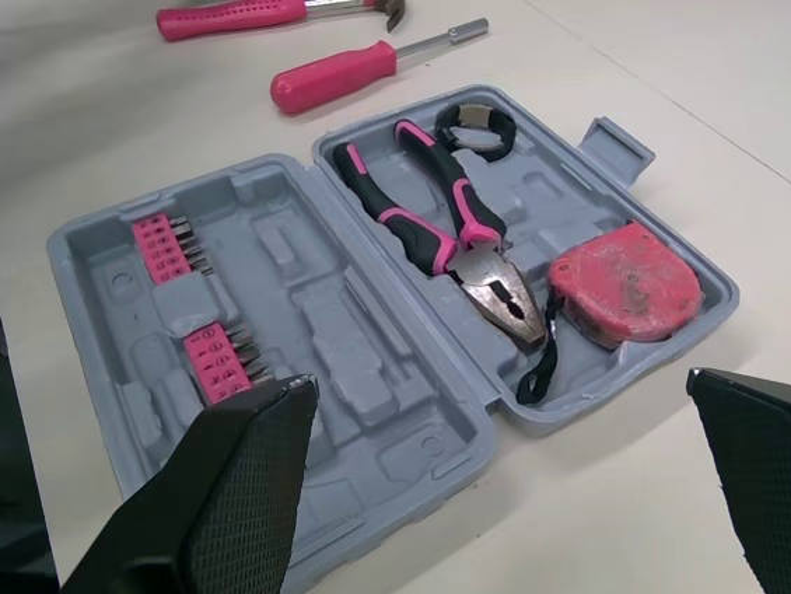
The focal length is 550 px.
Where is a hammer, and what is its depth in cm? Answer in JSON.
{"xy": [172, 24], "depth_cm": 39.7}
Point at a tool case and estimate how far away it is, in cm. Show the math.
Location: (412, 370)
Opposite edges: (110, 454), (627, 134)
Size in pixels = √((627 − 110)² + (454 − 134)²) = 608 px
Real size ≈ 26.6 cm
Distance from the camera = focal length × real size / size in pixels = 550 × 26.6 / 608 = 24.1 cm
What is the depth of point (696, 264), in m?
0.249
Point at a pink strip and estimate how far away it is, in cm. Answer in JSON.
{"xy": [445, 244], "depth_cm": 25.0}
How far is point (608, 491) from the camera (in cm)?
21.8
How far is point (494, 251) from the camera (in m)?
0.254
